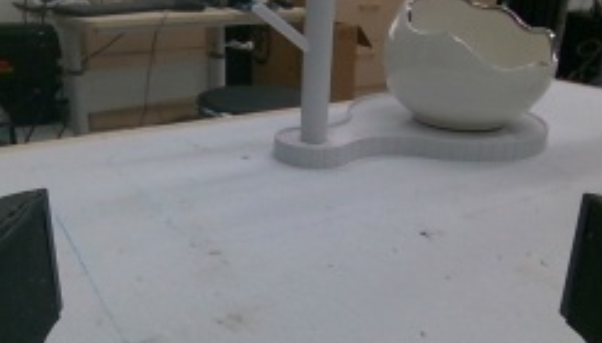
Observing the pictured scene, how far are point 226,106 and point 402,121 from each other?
2.954ft

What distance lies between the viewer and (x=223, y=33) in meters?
2.07

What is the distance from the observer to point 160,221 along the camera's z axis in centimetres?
29.2

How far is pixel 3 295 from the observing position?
0.07 m

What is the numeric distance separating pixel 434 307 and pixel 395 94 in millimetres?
247

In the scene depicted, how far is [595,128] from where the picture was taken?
517 mm

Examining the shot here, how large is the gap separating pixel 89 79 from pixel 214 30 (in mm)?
515

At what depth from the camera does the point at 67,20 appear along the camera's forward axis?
140.4 centimetres

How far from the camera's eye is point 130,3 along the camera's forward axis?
1602 mm

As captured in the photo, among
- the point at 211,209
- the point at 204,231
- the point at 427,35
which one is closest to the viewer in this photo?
the point at 204,231

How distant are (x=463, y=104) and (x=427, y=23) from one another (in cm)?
9.8

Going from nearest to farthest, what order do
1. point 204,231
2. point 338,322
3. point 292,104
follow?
point 338,322
point 204,231
point 292,104

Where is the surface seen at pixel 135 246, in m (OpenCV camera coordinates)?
(-0.085, 0.038, 0.266)

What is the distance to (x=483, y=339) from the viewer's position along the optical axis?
0.21m

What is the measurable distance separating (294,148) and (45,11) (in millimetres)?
1430

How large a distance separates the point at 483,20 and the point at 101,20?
1.17m

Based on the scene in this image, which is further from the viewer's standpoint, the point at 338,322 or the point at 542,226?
the point at 542,226

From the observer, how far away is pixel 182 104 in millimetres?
2081

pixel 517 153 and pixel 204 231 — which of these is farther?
pixel 517 153

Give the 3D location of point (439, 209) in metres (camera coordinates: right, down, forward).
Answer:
(0.083, 0.023, 0.329)

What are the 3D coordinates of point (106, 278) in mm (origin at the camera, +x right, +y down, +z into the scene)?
(-90, 49, 237)

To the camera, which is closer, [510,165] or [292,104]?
[510,165]

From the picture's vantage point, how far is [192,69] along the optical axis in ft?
6.79
